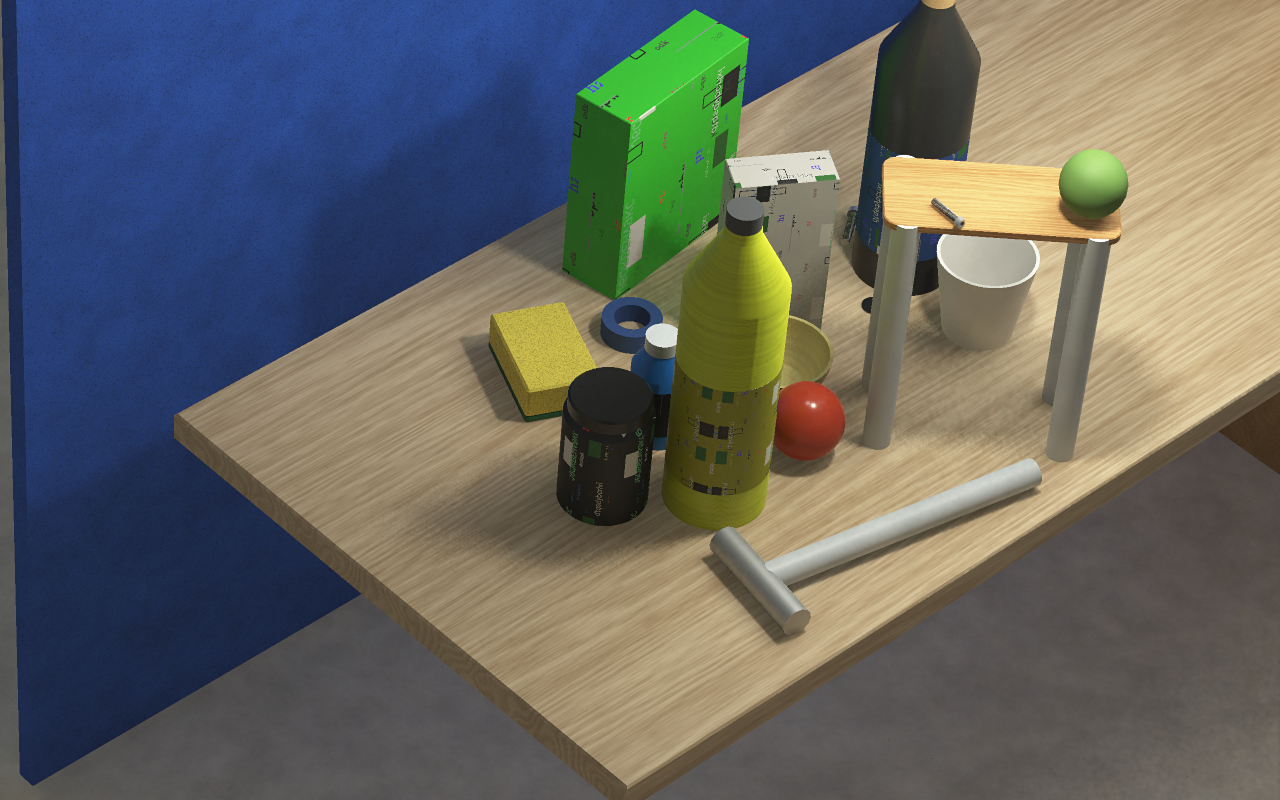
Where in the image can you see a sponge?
(538, 357)

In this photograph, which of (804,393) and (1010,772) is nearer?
(804,393)

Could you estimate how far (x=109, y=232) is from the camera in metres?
4.144

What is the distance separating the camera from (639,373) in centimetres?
397.9

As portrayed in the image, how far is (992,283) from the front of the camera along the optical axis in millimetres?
4178

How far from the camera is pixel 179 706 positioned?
460.8 cm

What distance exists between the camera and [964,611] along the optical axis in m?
4.782

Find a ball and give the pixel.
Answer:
[1093,184]

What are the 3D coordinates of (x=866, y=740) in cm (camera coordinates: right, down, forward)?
(22.0, 33.1, 463.9)

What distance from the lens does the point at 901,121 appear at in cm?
407.2

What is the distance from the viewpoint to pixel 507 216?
4562 millimetres

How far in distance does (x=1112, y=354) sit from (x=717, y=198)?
1.235ft

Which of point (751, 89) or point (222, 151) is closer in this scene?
point (222, 151)

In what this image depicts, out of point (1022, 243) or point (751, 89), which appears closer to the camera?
point (1022, 243)

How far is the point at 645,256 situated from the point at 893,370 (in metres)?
0.294

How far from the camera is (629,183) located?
160.60 inches

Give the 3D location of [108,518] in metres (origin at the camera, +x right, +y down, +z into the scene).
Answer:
(-0.487, 0.108, 4.371)

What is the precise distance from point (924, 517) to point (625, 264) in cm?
37.9

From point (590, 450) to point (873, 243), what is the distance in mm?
413
